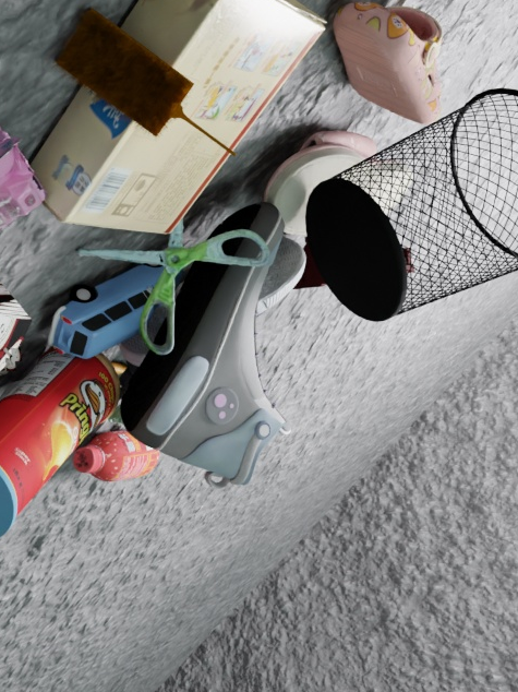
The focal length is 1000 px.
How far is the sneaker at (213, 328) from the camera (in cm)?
95.3
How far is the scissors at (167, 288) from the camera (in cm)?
87.0
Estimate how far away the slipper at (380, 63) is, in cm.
89.7
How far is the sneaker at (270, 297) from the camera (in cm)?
104.5
